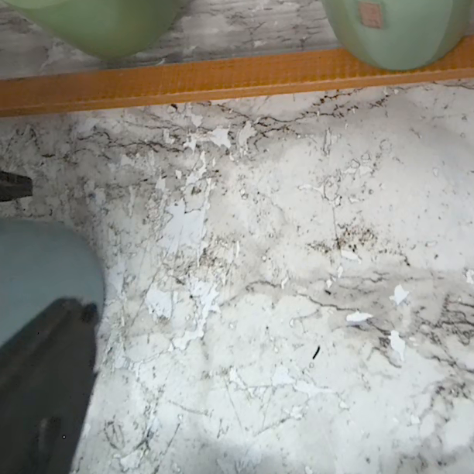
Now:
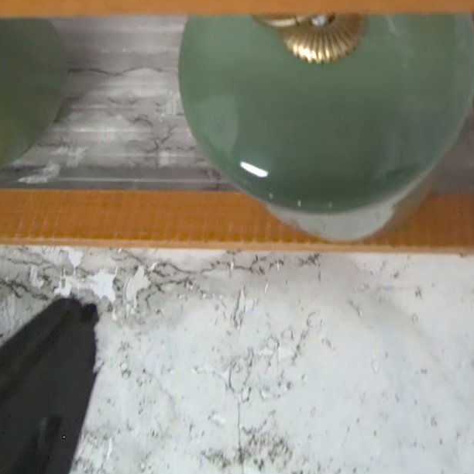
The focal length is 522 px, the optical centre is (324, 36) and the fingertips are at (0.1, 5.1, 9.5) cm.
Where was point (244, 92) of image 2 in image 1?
out of view
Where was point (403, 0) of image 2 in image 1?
out of view
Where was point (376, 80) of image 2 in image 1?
out of view
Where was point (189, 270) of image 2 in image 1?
[285, 120]
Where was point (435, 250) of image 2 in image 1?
out of view
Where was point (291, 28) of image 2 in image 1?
out of view
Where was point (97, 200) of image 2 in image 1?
[215, 65]
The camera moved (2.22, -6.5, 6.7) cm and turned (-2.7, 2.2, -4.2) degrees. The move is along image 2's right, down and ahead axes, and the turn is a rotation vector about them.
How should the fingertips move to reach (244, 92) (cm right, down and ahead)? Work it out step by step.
Same point in image 1: out of view, so can't triangulate
Depth by eye ~ 12.9 cm
Right of the camera = (x - centre x) * depth / focal length = (244 - 324) * 12.9 / 522 = -2.0 cm
Down from the camera = (y - centre y) * depth / focal length = (92 - 36) * 12.9 / 522 = 1.4 cm
From the fingertips = (right, down, depth) - fingertips = (-2.0, 1.4, 12.9) - (0.1, 5.1, 9.5) = (-2.1, -3.7, 3.4) cm
If I closed now, would that point be between the fingertips? no
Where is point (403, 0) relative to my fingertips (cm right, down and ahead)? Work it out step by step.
Same point in image 1: out of view, so can't triangulate
Depth by eye ~ 8.5 cm
Right of the camera = (x - centre x) * depth / focal length = (403 - 324) * 8.5 / 522 = 1.3 cm
Down from the camera = (y - centre y) * depth / focal length = (0 - 36) * 8.5 / 522 = -0.6 cm
From the fingertips = (right, down, depth) - fingertips = (1.3, -0.6, 8.5) - (0.1, 5.1, 9.5) = (1.2, -5.7, -1.0) cm
If I closed now, would that point be between the fingertips? no
